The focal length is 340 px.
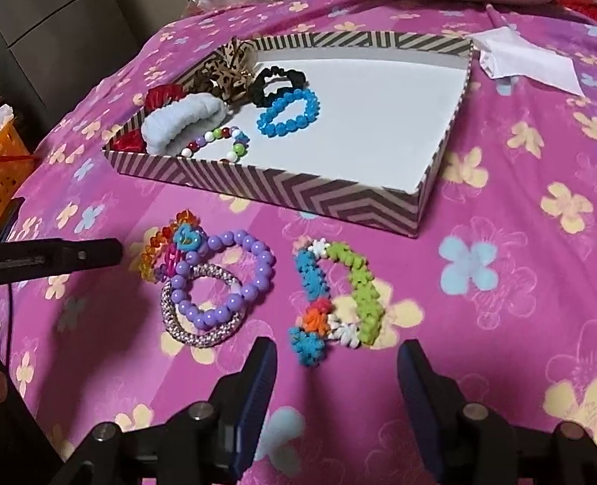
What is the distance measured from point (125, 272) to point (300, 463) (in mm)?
193

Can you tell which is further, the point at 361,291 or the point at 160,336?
the point at 160,336

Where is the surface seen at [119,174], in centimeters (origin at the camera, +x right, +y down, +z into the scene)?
(-20.8, -7.9, 34.1)

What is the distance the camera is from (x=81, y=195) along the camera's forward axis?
0.348 meters

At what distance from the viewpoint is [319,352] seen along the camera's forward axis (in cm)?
15.4

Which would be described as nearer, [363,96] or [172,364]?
[172,364]

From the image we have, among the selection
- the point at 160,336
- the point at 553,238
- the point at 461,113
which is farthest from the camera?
the point at 461,113

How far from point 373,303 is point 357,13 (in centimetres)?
51.5

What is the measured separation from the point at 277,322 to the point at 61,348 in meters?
0.195

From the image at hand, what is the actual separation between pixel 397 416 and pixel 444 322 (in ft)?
0.170

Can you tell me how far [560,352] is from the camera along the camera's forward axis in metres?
0.119

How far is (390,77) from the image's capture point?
11.69 inches

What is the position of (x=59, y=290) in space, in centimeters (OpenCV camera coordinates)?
(-23.1, 4.1, 25.9)

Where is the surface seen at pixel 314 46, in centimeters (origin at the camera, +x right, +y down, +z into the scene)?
(1.3, -23.3, 34.9)

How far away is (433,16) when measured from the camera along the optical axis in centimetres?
40.8

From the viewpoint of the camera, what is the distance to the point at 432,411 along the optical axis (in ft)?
0.234

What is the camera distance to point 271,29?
1.559 feet

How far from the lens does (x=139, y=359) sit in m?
0.190

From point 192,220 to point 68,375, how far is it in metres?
0.159

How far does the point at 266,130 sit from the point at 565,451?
28.9 centimetres

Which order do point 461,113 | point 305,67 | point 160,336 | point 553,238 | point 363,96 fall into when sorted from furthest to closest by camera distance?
1. point 305,67
2. point 363,96
3. point 461,113
4. point 160,336
5. point 553,238

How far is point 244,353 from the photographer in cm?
17.3

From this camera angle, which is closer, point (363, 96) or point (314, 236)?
point (314, 236)
